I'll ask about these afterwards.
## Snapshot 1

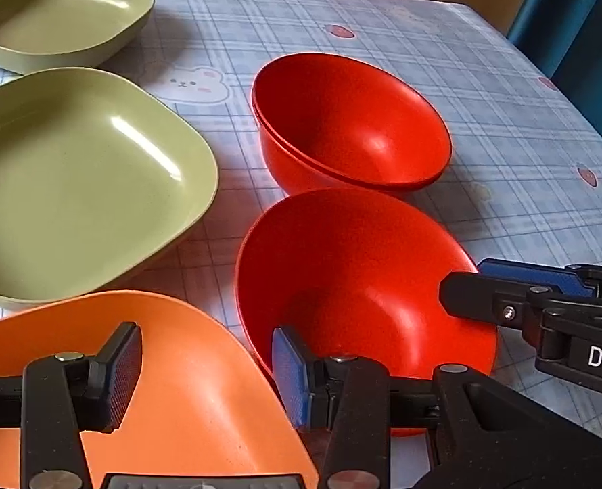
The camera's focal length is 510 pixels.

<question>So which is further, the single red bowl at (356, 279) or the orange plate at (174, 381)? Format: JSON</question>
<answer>{"value": "single red bowl"}</answer>
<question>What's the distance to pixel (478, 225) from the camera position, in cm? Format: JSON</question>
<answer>{"value_cm": 30.8}</answer>
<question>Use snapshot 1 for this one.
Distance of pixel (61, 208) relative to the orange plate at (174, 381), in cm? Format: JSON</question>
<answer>{"value_cm": 10.6}</answer>
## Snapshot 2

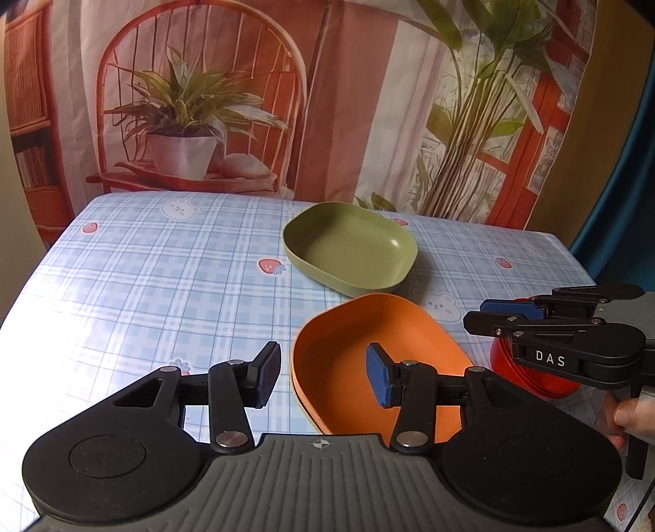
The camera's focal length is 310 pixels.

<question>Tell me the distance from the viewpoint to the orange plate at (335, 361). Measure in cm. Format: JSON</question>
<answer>{"value_cm": 24.4}</answer>
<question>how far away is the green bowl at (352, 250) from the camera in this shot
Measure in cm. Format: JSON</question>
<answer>{"value_cm": 36.7}</answer>
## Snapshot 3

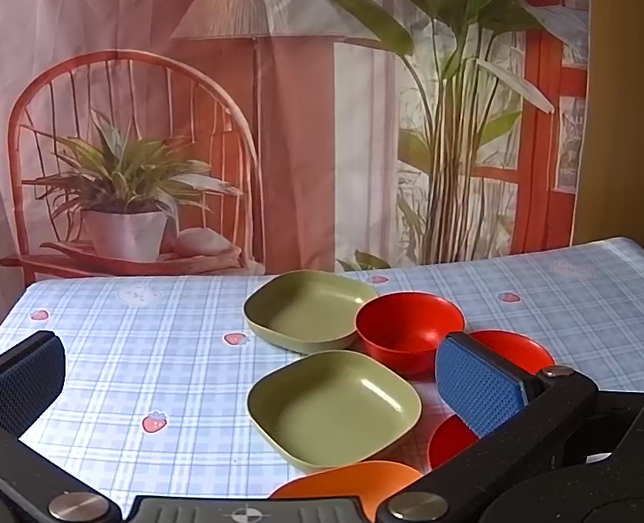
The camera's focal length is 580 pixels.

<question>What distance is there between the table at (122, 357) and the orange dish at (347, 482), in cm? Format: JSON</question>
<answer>{"value_cm": 31.2}</answer>
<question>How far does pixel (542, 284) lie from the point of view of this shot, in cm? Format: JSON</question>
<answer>{"value_cm": 74.4}</answer>
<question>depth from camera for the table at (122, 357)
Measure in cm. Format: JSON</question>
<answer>{"value_cm": 62.3}</answer>
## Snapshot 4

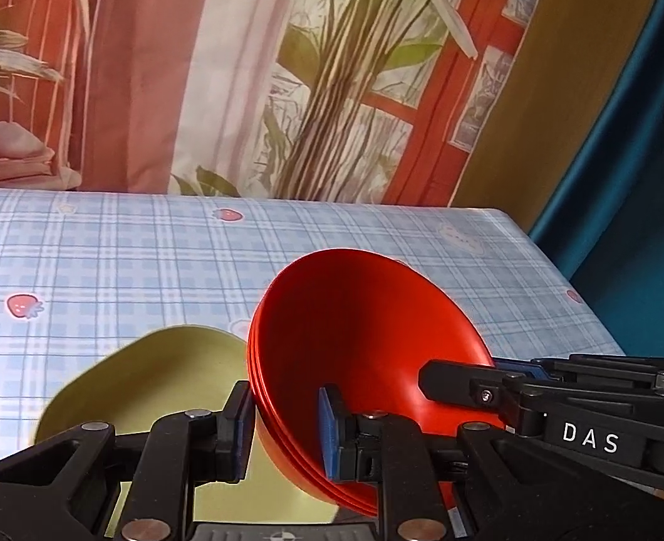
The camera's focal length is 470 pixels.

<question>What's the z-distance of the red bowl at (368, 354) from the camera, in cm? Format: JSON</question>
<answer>{"value_cm": 21.3}</answer>
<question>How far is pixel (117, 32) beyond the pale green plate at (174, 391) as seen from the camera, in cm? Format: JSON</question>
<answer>{"value_cm": 13.1}</answer>
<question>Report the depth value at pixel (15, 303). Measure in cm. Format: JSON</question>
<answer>{"value_cm": 28.0}</answer>
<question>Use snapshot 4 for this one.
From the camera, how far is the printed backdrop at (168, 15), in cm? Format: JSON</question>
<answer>{"value_cm": 39.7}</answer>
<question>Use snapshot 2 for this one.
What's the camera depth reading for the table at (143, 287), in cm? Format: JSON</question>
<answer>{"value_cm": 27.3}</answer>
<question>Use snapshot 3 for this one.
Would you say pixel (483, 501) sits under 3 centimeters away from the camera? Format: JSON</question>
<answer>{"value": false}</answer>
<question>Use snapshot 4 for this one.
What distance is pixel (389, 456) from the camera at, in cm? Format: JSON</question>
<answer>{"value_cm": 8.4}</answer>
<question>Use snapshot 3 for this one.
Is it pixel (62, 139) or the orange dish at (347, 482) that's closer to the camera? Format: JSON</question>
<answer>{"value": "orange dish at (347, 482)"}</answer>
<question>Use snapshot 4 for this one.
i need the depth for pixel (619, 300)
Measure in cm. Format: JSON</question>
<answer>{"value_cm": 54.2}</answer>
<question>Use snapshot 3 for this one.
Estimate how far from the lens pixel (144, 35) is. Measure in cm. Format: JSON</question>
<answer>{"value_cm": 71.3}</answer>
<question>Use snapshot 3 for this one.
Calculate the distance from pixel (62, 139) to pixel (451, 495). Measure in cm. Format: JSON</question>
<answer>{"value_cm": 84.4}</answer>
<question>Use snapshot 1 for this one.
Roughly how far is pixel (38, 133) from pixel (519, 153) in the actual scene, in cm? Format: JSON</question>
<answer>{"value_cm": 34.9}</answer>
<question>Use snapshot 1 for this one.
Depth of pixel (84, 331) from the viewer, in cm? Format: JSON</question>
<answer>{"value_cm": 17.3}</answer>
